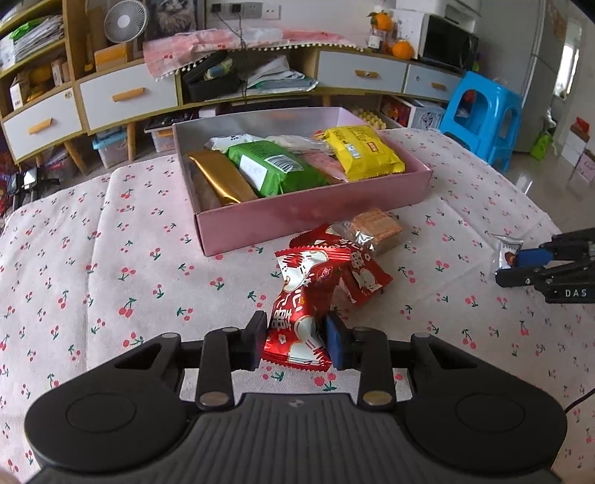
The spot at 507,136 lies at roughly 1.073 m from the camera.
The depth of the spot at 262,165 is 0.237 m.
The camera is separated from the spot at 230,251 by 0.224 m.
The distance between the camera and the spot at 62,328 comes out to 0.159 m.
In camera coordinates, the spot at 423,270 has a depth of 0.230 m.
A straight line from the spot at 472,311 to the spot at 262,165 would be 0.225 m long.
